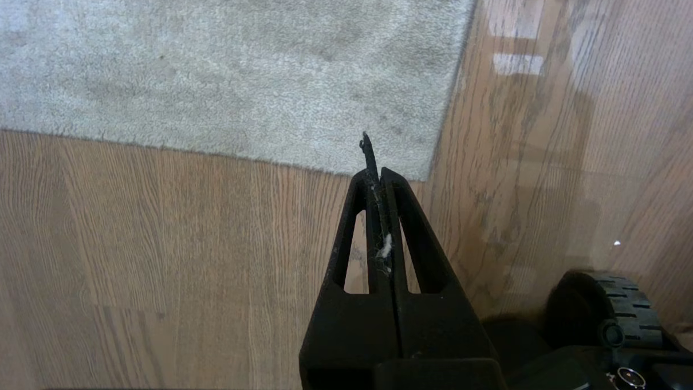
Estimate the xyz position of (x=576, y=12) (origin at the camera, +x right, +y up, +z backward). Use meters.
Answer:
(0.252, 0.200, -0.403)

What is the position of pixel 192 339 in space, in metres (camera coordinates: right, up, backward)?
(-0.263, -0.246, -0.620)

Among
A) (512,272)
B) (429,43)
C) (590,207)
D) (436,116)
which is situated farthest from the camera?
(512,272)

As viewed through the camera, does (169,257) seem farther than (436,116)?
Yes

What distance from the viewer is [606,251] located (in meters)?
0.52

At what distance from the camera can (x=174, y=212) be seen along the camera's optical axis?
0.52 m

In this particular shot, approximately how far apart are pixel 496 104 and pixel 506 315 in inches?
13.06

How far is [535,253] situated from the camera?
527 millimetres

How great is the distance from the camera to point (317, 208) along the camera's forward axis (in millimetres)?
510

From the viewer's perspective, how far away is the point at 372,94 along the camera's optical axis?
1.401ft

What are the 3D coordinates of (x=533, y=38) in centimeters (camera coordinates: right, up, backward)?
(21.0, 17.6, -41.5)

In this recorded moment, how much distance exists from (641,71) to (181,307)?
2.330 feet

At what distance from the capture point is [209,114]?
45.1 cm

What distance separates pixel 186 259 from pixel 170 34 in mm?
315

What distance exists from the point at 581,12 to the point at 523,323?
1.382 feet

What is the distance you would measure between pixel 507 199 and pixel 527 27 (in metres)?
0.21

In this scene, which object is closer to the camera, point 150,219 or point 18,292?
point 150,219

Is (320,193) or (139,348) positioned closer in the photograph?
(320,193)

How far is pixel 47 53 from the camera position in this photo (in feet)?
1.42

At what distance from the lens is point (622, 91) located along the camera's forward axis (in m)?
0.43

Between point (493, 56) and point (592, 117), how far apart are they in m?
0.15

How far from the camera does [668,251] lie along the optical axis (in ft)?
1.70

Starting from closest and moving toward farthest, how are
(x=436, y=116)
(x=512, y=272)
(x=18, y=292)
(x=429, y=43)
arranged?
(x=429, y=43) < (x=436, y=116) < (x=512, y=272) < (x=18, y=292)
